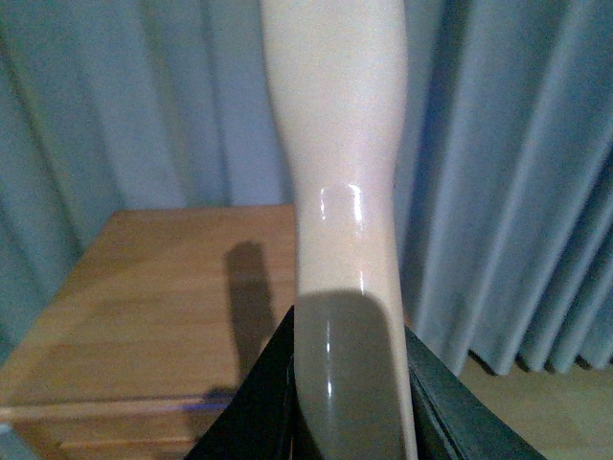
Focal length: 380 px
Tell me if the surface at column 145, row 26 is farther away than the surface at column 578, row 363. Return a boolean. false
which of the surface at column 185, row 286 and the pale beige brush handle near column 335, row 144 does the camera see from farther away the surface at column 185, row 286
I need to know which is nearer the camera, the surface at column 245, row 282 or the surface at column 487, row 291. the surface at column 245, row 282
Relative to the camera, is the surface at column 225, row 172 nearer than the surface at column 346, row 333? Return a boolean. false
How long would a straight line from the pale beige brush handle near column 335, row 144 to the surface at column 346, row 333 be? 1.6 in
